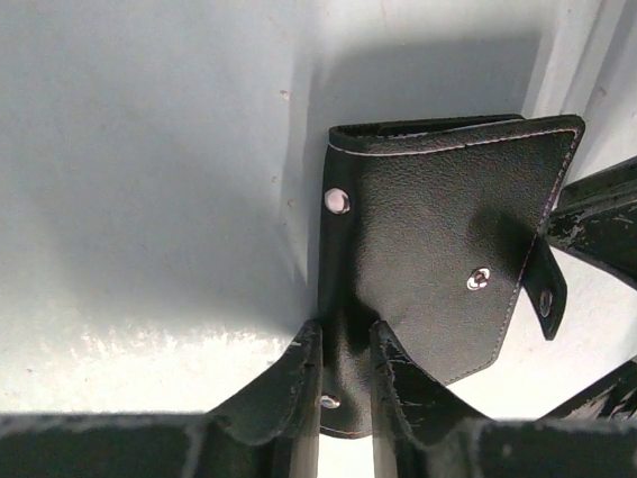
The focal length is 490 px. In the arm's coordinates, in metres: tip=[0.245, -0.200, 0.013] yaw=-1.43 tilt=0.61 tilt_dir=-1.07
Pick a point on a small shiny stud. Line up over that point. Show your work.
Small shiny stud: pixel (478, 281)
Spot straight below the gripper: (348, 332)
Offset right in the picture ≈ 0.043 m
Offset up in the picture ≈ 0.007 m
Picture right, in the arm's axes = (cos(yaw), sin(yaw)) = (cos(-1.43), sin(-1.43)) = (0.140, -0.990)
Picture up, in the arm's axes = (-sin(yaw), cos(yaw)) = (0.990, 0.140)
Move = offset right × picture right + offset up × picture up = 0.043 × (0.140, -0.990) + 0.007 × (0.990, 0.140) = (0.013, -0.042) m
New position = tip + move = (0.245, -0.200) + (0.013, -0.042) = (0.258, -0.242) m
Distance to move = √(0.013² + (-0.042)²) = 0.044 m
Lined up to begin with (within 0.02 m)? 0.044 ≥ 0.02, so no
